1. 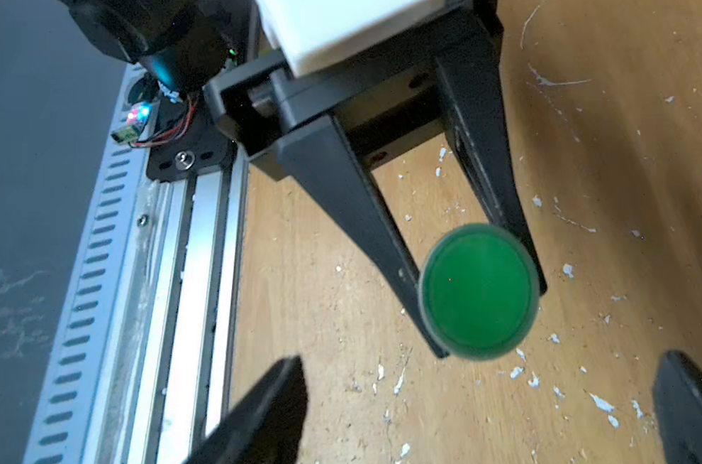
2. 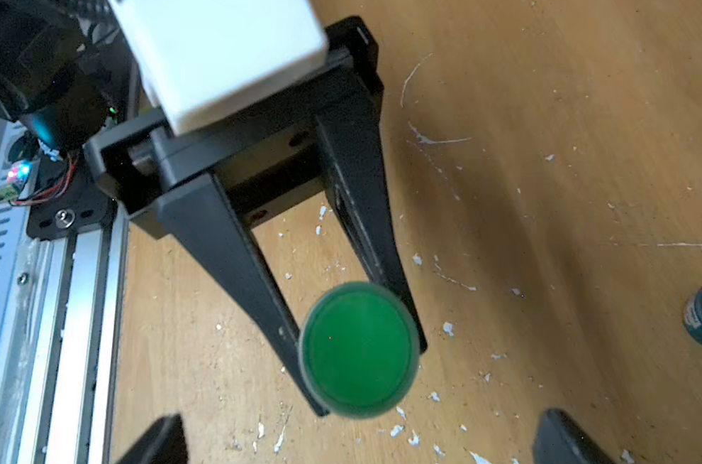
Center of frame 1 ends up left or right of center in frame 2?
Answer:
Left.
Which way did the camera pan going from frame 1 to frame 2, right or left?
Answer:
Right.
